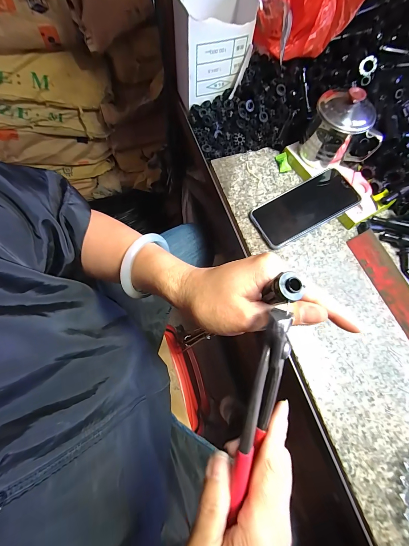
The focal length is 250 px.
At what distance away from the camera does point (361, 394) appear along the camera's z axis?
306 mm

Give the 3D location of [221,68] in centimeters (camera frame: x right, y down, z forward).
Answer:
(3.0, -36.4, 44.0)

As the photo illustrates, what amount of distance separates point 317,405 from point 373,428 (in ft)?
0.22

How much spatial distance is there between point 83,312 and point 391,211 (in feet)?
1.61

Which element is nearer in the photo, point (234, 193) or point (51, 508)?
point (51, 508)

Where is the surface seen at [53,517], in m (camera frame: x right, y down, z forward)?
(-0.106, 0.171, 0.173)

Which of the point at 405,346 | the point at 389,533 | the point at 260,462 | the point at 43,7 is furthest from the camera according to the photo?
the point at 43,7

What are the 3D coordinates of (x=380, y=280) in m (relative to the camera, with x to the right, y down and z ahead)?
(0.254, 0.010, 0.356)

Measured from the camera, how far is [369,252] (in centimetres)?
36.7

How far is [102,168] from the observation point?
3.991ft

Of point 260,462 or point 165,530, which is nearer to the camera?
point 260,462

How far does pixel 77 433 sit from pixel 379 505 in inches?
12.73

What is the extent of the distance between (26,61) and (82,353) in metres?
0.99

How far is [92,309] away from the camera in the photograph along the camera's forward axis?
0.29 m

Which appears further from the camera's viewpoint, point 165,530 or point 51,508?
point 165,530

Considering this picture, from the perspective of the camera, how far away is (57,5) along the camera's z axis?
2.096 ft

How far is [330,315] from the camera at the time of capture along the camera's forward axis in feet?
0.57

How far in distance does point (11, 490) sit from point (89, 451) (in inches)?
2.83

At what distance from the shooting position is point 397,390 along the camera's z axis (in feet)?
1.02

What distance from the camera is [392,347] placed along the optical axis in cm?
33.0

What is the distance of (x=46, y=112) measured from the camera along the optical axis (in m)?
0.89

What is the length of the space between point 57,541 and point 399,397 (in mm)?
371

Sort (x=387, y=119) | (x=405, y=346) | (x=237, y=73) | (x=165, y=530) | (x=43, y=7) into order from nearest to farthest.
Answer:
1. (x=165, y=530)
2. (x=405, y=346)
3. (x=387, y=119)
4. (x=237, y=73)
5. (x=43, y=7)
